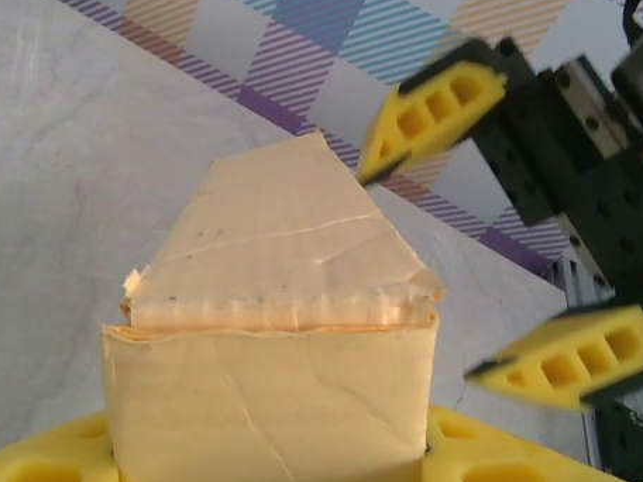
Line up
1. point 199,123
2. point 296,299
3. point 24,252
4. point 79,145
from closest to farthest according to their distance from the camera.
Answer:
point 296,299 → point 24,252 → point 79,145 → point 199,123

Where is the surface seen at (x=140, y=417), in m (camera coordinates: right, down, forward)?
(-0.022, 0.021, 0.064)

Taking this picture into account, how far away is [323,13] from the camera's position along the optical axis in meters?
0.614

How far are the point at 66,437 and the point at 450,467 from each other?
2.00 inches

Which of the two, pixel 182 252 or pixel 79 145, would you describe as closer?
pixel 182 252

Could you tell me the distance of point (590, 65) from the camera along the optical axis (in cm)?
22.4

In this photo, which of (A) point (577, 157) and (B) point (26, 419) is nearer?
(A) point (577, 157)

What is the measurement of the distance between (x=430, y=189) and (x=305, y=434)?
64.8cm

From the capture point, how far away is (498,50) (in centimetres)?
21.4

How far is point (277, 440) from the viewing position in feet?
0.219

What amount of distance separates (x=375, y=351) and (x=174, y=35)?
2.257 ft

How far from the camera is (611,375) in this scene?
0.202 meters

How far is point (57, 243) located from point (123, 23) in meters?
0.421

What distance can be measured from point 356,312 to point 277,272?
1.2 cm

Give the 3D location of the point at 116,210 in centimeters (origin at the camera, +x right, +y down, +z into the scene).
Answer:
(-15.9, -2.3, 41.6)

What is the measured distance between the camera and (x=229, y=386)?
6.4 centimetres

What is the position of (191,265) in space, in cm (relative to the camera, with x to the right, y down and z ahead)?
(-1.8, 0.3, 7.6)

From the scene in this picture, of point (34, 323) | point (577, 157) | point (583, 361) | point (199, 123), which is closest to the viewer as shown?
point (583, 361)

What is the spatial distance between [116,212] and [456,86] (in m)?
0.291

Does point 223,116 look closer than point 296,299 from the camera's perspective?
No

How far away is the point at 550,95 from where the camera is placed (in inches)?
9.30

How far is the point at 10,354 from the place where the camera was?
0.301m

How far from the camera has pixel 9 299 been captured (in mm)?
323
